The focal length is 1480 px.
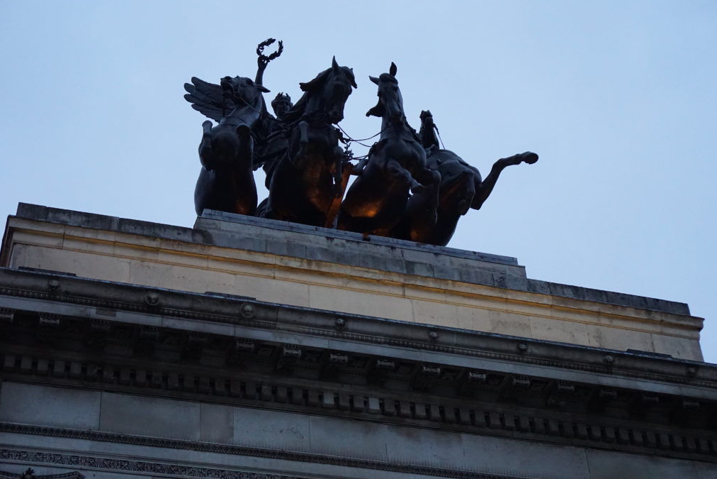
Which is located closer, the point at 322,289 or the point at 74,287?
the point at 74,287

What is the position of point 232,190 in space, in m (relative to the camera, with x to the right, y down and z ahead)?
(-2.14, -0.83, 25.26)

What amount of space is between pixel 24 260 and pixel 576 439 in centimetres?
845

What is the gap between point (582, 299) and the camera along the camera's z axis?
2442cm

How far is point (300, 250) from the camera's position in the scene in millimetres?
23390

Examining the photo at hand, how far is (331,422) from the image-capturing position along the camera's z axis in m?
20.2

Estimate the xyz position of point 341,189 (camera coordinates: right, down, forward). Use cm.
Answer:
(-30, -85, 2552)

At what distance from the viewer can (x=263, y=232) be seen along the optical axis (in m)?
24.0

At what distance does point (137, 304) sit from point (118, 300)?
26cm

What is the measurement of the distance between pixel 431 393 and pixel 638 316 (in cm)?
522

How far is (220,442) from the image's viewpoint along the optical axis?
19.4 metres

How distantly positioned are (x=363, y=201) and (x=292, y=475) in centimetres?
774

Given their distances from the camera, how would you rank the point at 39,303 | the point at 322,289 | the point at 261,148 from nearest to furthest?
the point at 39,303, the point at 322,289, the point at 261,148

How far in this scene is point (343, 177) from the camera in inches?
1056

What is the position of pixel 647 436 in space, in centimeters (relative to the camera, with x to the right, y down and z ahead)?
(425, 289, 2177)

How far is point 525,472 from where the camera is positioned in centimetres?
2075

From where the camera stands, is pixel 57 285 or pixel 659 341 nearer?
pixel 57 285

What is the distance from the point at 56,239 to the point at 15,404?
382 centimetres

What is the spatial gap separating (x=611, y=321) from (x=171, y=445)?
852cm

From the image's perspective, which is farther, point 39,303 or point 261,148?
point 261,148

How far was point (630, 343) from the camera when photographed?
24190 millimetres

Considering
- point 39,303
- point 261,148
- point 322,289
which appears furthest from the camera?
point 261,148

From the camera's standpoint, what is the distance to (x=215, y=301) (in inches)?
787
